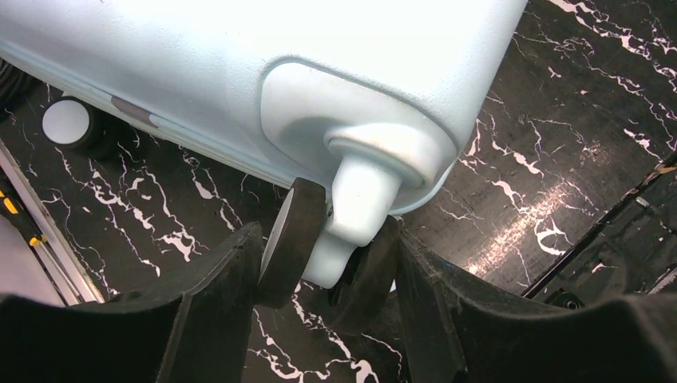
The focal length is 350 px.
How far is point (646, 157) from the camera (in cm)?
32.9
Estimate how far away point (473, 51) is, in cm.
11.1
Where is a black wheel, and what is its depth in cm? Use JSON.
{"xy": [78, 128], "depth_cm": 34.9}
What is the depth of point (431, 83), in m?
0.109
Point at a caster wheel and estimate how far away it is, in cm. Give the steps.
Position in the image: (297, 227)
Edge pixels: (263, 305), (316, 184)
Size in the image = √((316 − 263)² + (305 − 184)²) = 132 px
Actual size ≈ 4.8 cm
Distance from the camera = focal length × actual size / size in the image = 350 × 4.8 / 132 = 12.7 cm
